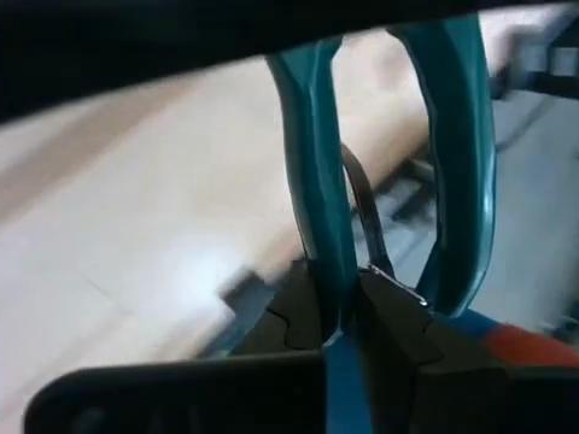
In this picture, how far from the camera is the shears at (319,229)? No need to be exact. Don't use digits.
Nine centimetres
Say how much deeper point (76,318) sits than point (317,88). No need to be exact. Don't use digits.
Ten centimetres
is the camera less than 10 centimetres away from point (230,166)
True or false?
False
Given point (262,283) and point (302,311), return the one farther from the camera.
Point (262,283)
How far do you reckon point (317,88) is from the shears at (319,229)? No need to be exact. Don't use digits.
Three centimetres
